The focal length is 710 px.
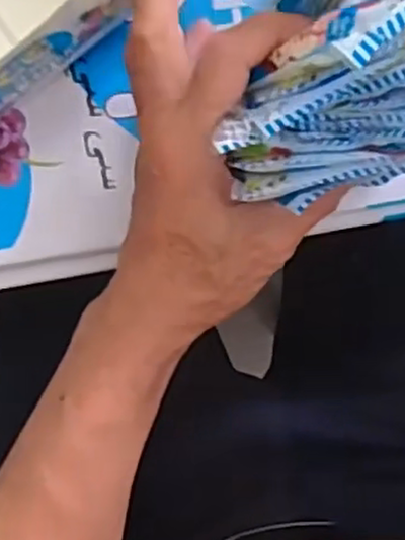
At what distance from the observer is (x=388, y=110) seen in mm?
291

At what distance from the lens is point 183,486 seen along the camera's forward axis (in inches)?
15.16

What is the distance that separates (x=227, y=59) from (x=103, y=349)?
134 millimetres

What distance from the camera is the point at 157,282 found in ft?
1.022

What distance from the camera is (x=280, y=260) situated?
0.318 meters

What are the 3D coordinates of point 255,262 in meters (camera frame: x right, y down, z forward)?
(0.024, -0.003, 0.314)

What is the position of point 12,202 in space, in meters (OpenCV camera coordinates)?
(-0.096, -0.033, 0.370)

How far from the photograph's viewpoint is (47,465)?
309mm

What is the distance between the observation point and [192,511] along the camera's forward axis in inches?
15.05

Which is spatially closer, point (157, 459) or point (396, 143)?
point (396, 143)

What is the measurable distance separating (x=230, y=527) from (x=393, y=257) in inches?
8.22

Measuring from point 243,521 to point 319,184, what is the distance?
208 mm

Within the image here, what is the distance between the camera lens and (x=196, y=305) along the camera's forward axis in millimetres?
313

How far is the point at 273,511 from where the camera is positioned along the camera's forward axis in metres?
0.393

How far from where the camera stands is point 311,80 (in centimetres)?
28.5

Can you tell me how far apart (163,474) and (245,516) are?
5.3cm

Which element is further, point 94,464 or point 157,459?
point 157,459

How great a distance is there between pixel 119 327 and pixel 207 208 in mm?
66

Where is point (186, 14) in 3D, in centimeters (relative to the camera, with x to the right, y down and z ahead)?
(-0.7, -12.8, 37.0)

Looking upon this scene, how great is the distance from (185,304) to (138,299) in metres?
0.021

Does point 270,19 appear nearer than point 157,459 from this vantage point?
Yes
